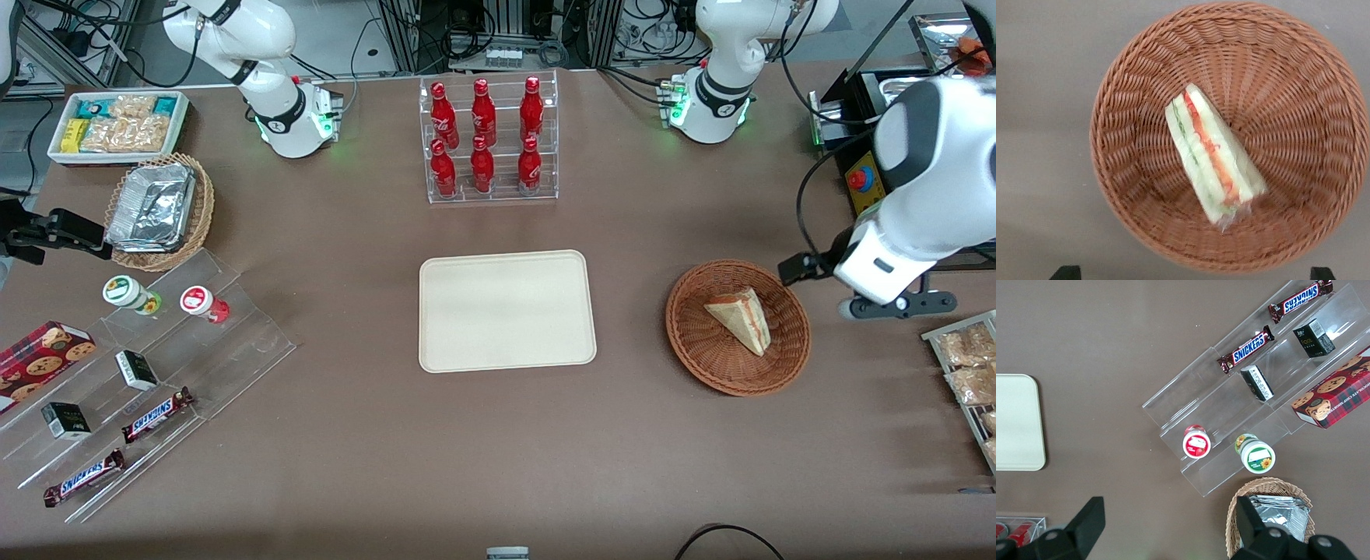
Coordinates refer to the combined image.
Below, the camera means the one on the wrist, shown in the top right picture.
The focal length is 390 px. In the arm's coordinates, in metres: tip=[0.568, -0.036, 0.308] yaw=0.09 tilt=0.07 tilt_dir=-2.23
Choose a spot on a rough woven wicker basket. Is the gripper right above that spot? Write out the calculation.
Rough woven wicker basket: pixel (1305, 82)
Going straight down, the gripper lands at: (1223, 157)
Error right in the image ~ 0.086 m
Error up in the image ~ 0.064 m
Image right, in the arm's axes = (cos(yaw), sin(yaw)) = (cos(0.09), sin(0.09)) = (0.996, 0.090)
Image up, in the arm's axes = (-sin(yaw), cos(yaw)) = (-0.090, 0.996)
Move = error right * image right + error up * image up = 0.086 * (0.996, 0.090) + 0.064 * (-0.090, 0.996) = (0.080, 0.071) m
Goal = tip + move = (0.568, -0.036) + (0.080, 0.071) = (0.648, 0.035) m
Distance to move = sqrt(0.080**2 + 0.071**2) = 0.107 m
Lined up (within 0.02 m)? 0.107 >= 0.02, so no
